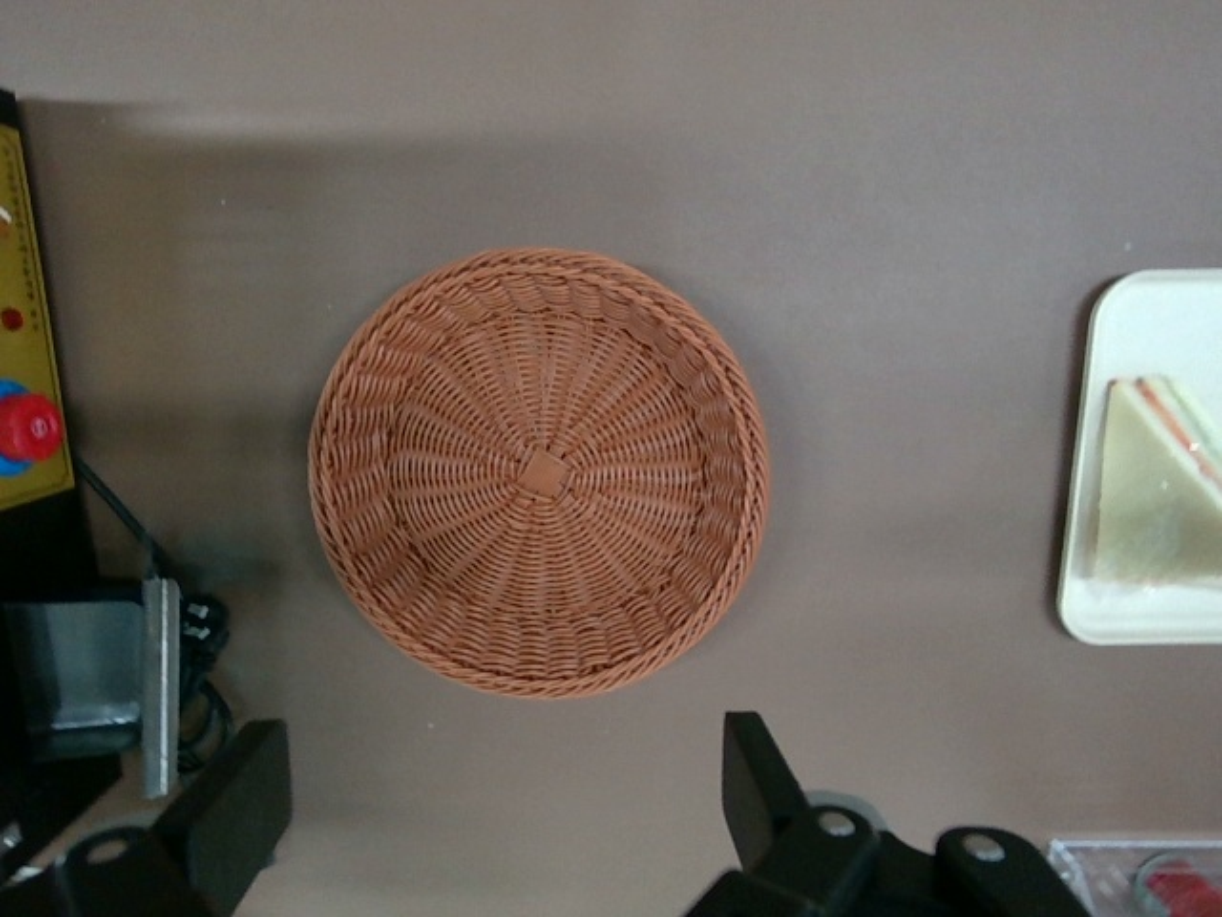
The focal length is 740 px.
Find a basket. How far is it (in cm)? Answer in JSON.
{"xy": [541, 453], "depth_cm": 51.3}
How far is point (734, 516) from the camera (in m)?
0.484
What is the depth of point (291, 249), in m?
0.499
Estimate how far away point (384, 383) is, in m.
0.483
